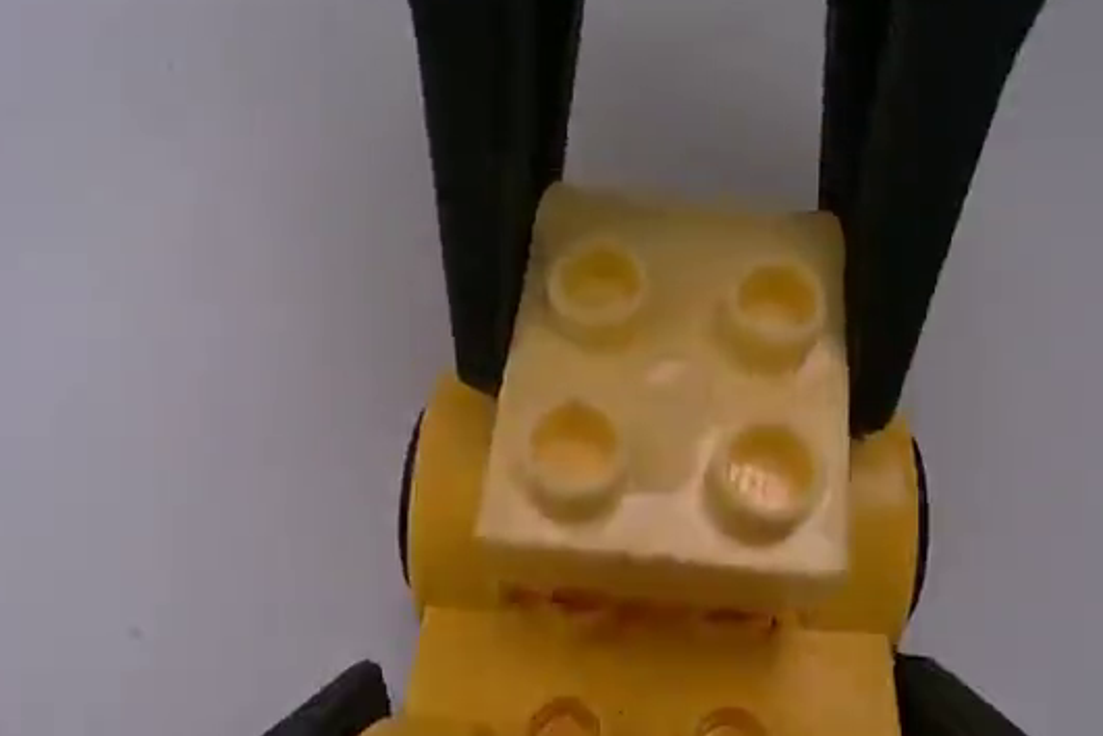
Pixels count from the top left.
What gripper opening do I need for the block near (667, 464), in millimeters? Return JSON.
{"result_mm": 32}
